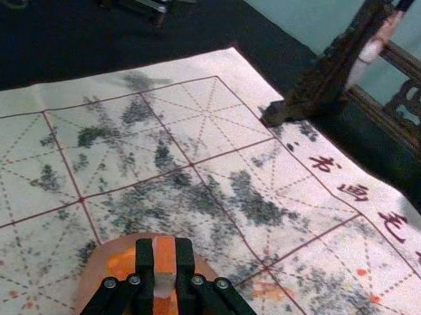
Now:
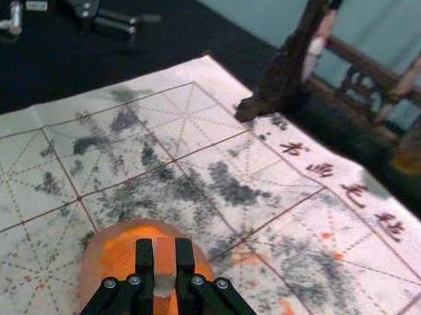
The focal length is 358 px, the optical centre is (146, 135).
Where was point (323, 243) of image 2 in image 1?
[358, 281]
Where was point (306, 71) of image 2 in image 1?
[352, 79]
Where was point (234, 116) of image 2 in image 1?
[260, 119]
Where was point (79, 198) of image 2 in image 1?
[80, 200]
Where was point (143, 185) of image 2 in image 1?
[155, 190]
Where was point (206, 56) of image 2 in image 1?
[232, 48]
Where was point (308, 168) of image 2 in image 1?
[340, 189]
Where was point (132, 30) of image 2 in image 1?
[162, 9]
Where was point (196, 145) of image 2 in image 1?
[217, 149]
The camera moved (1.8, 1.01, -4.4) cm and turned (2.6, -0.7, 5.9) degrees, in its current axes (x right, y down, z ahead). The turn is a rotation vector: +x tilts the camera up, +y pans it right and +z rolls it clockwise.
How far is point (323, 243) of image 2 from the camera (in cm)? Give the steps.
In image 1: (358, 281)
Lens distortion: small
Without the rotation = (358, 281) rotated by (-2.6, 0.7, -5.9) degrees = (383, 278)
Shift in x = 383 − 323 = 60 px
Pixels from centre = 383 − 146 = 237 px
Depth = (focal length × move right − pixels from centre × move ahead) / shift = (358 × 1.8 − 237 × (-4.4)) / 60 = (644.4 − (-1042.8)) / 60 = 1687.2 / 60 = 28.1 cm
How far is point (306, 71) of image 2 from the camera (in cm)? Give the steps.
In image 1: (352, 79)
Lens distortion: small
Without the rotation = (352, 79) rotated by (-2.6, 0.7, -5.9) degrees = (350, 74)
Shift in x = 350 − 306 = 44 px
Pixels from centre = 350 − 146 = 204 px
Depth = (focal length × move right − pixels from centre × move ahead) / shift = (358 × 1.8 − 204 × (-4.4)) / 44 = (644.4 − (-897.6)) / 44 = 1542 / 44 = 35.0 cm
